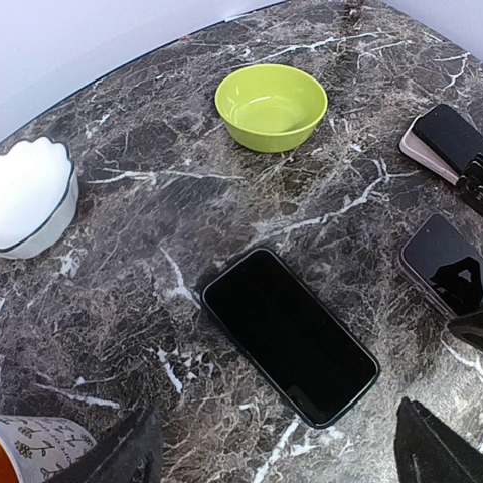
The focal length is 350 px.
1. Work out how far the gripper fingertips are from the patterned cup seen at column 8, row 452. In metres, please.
0.151
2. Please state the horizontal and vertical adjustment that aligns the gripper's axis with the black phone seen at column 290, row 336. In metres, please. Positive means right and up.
0.011, -0.088
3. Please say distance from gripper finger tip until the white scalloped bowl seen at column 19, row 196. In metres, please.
0.372
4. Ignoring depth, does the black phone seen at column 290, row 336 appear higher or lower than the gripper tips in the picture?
higher
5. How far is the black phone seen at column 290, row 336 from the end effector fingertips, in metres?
0.175
